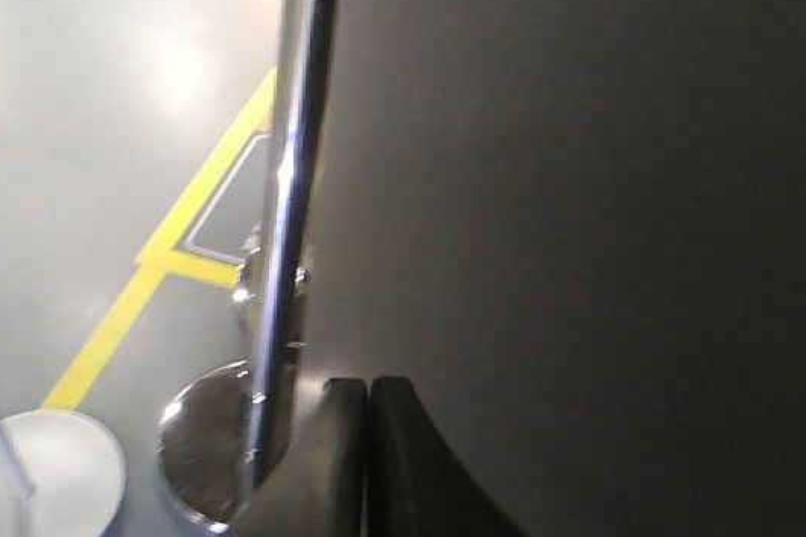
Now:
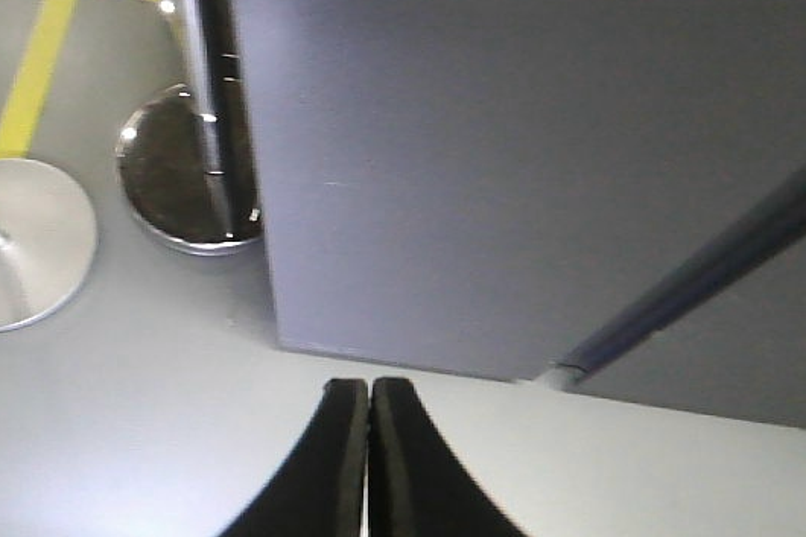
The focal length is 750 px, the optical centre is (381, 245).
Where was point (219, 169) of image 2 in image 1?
[255, 448]
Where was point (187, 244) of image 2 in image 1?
[206, 521]
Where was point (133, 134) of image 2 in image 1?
[181, 404]
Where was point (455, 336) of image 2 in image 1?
out of view
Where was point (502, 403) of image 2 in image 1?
out of view
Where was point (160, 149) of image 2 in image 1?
[204, 422]
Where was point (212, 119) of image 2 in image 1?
[261, 399]
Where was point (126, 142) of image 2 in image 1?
[174, 411]
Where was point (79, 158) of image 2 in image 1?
[125, 421]
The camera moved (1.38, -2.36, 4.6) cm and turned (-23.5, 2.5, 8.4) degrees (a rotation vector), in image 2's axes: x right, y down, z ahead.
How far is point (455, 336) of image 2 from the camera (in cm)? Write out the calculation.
Match in image 1: out of view, so can't triangulate
Depth by eye ≈ 93.9 cm
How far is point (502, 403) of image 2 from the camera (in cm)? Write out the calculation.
Match in image 1: out of view, so can't triangulate
Depth by eye ≈ 110.3 cm
